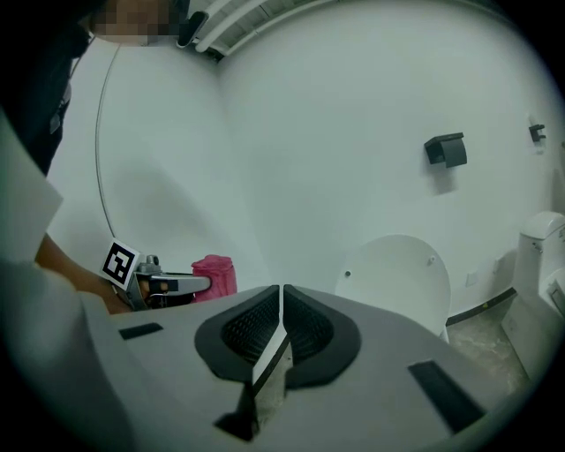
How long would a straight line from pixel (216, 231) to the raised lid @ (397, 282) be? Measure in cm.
74.1
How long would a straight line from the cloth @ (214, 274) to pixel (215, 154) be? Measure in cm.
76.1
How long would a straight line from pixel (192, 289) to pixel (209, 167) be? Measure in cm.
68.0
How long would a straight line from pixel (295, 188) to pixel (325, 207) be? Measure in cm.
18.8
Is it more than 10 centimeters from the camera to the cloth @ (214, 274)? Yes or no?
yes
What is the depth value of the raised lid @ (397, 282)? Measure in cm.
28.2
